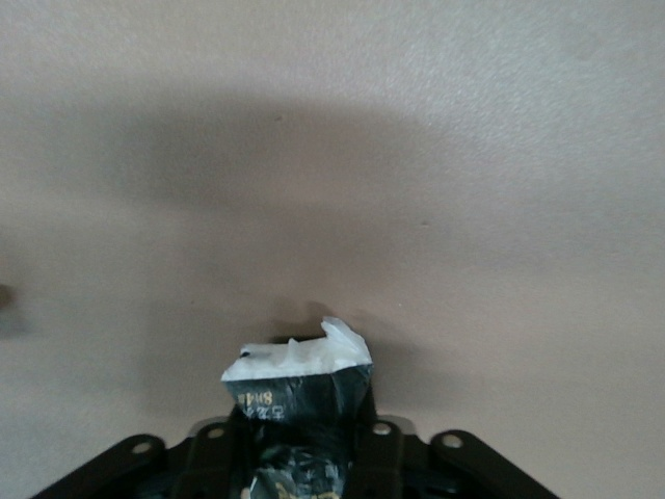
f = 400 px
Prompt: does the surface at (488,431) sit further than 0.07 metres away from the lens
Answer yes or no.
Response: yes

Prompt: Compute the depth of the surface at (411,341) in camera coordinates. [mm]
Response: approximately 151 millimetres

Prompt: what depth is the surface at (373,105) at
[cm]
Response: approximately 12.5 centimetres

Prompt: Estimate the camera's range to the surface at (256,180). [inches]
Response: approximately 5.3 inches

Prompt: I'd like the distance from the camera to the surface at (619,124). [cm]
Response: approximately 12.3 centimetres

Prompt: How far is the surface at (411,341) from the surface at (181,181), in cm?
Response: approximately 10.0 centimetres

